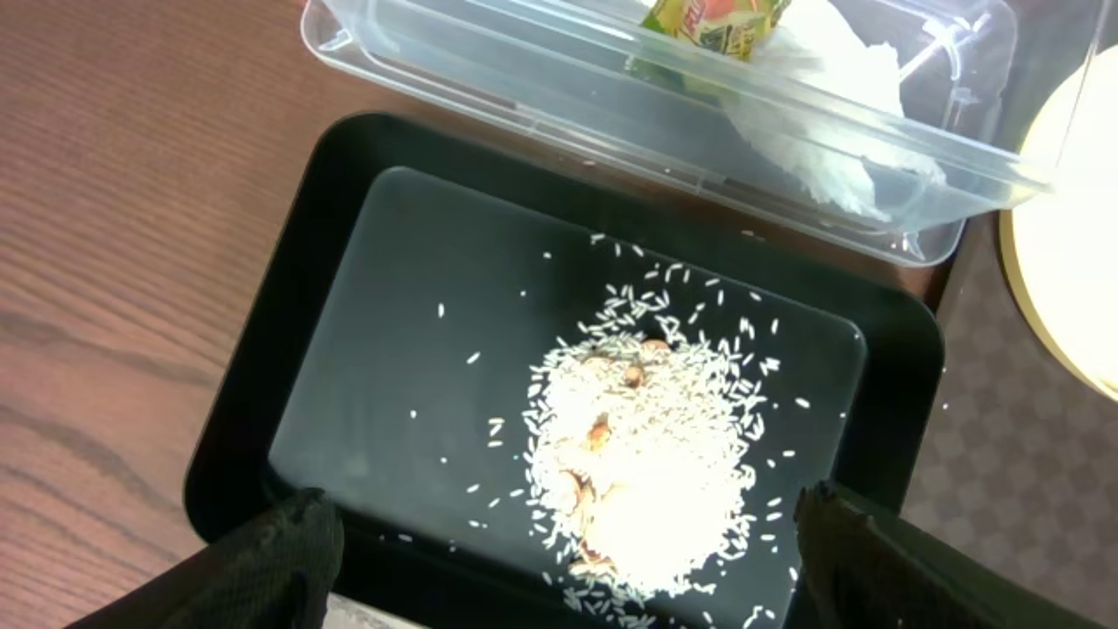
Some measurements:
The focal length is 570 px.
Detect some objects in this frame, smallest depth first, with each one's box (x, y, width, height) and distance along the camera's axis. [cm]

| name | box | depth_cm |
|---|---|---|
| clear plastic container | [304, 0, 805, 266] | 21.6 |
| white tissue | [721, 0, 224, 222] | 24.9 |
| white rice pile | [524, 287, 241, 340] | 25.7 |
| brown checkered placemat | [903, 220, 215, 407] | 26.0 |
| cream round plate | [1001, 49, 117, 351] | 26.2 |
| black tray | [185, 115, 758, 512] | 26.6 |

